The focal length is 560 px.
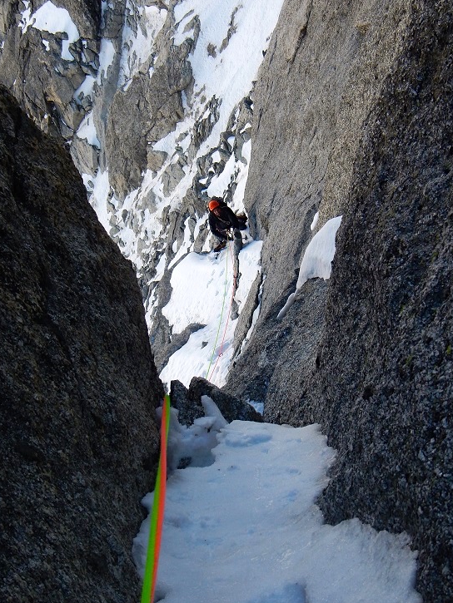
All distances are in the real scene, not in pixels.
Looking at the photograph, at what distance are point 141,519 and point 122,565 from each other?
2.15ft

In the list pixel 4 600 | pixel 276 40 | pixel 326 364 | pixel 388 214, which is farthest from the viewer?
pixel 276 40

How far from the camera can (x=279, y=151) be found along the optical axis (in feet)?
50.7

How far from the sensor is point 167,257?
26650mm

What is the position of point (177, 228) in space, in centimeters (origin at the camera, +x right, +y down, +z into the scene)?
(-232, -349, 2661)

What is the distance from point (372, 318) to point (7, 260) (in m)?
2.55

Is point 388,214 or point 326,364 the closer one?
point 388,214

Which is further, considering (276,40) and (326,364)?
(276,40)

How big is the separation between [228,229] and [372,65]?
8.67 meters

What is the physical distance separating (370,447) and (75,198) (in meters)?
3.09

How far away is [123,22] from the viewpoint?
3758 centimetres

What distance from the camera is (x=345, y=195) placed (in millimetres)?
8696

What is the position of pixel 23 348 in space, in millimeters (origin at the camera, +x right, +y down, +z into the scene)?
(-1165, 273, 3208)

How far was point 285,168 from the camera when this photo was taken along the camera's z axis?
1464cm

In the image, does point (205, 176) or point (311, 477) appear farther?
point (205, 176)

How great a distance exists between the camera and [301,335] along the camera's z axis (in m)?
8.18

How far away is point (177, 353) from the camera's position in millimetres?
19046

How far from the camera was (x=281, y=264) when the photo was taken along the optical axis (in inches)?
484

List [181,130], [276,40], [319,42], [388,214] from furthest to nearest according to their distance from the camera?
[181,130] → [276,40] → [319,42] → [388,214]

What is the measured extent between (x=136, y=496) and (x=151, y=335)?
19.3 metres

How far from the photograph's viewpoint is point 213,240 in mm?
22119

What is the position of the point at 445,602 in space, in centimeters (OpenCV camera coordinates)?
(92, 126, 231)

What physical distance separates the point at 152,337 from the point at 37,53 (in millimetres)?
25242
